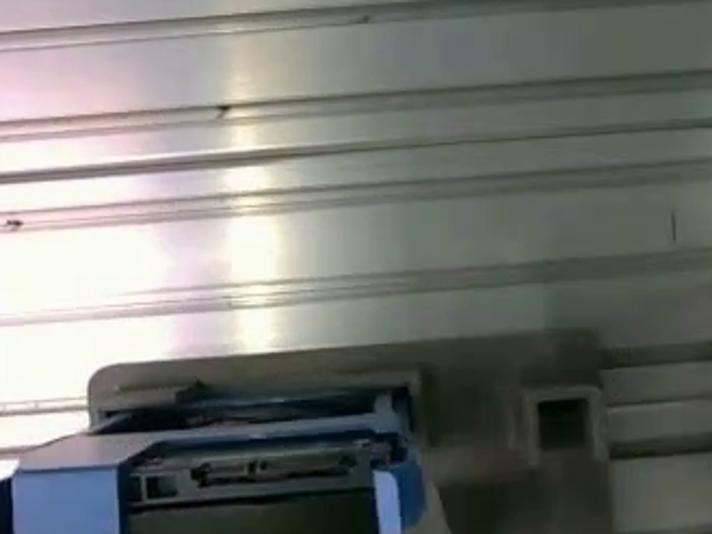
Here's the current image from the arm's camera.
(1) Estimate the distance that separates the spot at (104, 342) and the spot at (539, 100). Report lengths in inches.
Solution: 9 inches
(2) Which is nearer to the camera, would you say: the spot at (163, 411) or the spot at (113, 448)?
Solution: the spot at (113, 448)
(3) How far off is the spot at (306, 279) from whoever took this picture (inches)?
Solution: 15 inches
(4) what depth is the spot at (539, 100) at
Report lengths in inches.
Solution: 15 inches
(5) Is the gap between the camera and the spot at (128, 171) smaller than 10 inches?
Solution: nope
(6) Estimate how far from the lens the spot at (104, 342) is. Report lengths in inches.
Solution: 15 inches
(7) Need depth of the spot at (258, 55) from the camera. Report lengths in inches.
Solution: 15 inches
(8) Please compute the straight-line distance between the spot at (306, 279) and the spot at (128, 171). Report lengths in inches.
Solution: 4 inches
